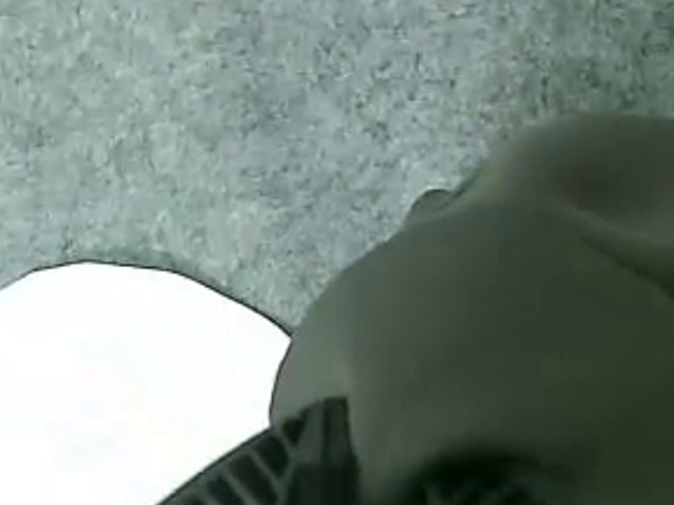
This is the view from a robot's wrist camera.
The range from the camera to the spot at pixel (403, 8) is 297 millimeters.
The range from the camera to the spot at pixel (223, 204) is 309 millimeters.
The range from the camera to the spot at pixel (314, 209) is 299 millimeters.
